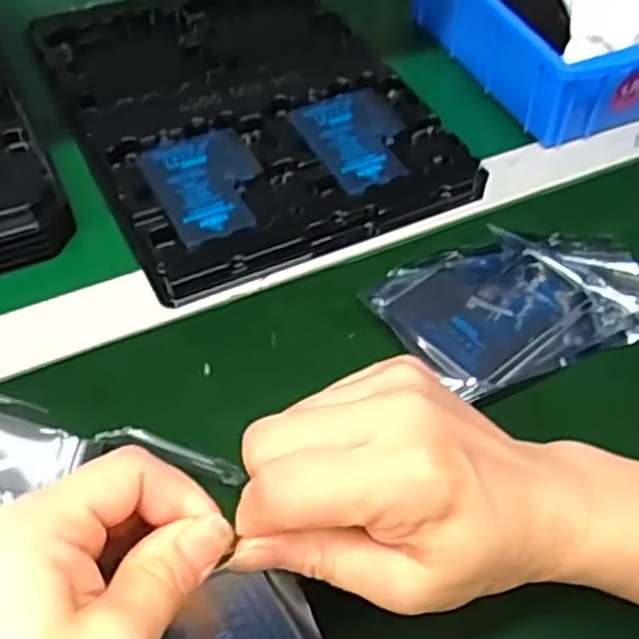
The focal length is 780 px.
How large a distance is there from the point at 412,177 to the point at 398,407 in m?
0.272

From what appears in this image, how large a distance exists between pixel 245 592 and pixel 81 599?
5.6cm

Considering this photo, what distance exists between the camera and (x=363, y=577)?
0.769ft

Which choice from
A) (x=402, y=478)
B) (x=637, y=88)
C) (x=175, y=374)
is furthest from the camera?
(x=637, y=88)

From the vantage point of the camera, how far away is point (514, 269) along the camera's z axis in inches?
16.65

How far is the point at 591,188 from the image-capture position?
0.484m

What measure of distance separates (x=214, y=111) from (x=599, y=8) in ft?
0.890

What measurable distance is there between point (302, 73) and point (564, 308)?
256 mm

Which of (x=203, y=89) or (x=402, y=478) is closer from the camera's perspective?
(x=402, y=478)

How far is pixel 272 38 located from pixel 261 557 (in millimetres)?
445

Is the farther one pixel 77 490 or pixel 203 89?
pixel 203 89

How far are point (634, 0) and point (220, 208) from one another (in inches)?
12.53

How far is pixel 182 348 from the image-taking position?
0.402 meters

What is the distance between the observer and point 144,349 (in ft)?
1.310

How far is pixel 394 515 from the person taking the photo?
220mm

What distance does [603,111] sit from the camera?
20.30 inches

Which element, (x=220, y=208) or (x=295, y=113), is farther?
(x=295, y=113)

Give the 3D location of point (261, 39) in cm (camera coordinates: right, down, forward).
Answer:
(-4.2, -20.5, 58.4)

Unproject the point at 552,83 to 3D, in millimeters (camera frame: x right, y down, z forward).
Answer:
(143, -144, 480)

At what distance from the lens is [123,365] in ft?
1.276

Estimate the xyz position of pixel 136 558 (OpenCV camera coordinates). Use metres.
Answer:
(-0.055, 0.072, 0.236)

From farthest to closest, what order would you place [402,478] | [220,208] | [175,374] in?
[220,208] > [175,374] > [402,478]

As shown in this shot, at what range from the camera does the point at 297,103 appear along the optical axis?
20.78 inches
